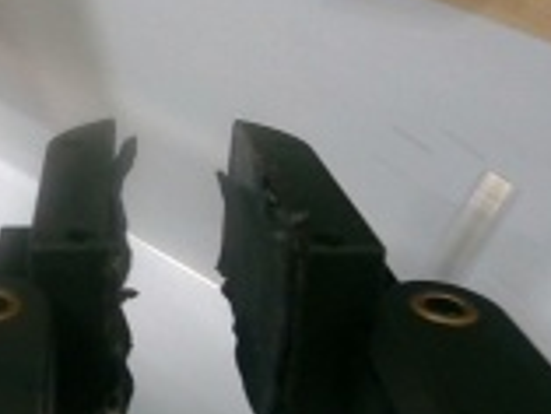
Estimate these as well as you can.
From the camera's viewpoint, the farther of the small white scrap @ x=486, y=198 and the point at x=370, y=352 is the small white scrap @ x=486, y=198.
Of the pair the point at x=303, y=159 and the point at x=314, y=43, the one farther out is the point at x=314, y=43.
The distance between the lens and the point at x=535, y=317 is 24.5 centimeters.
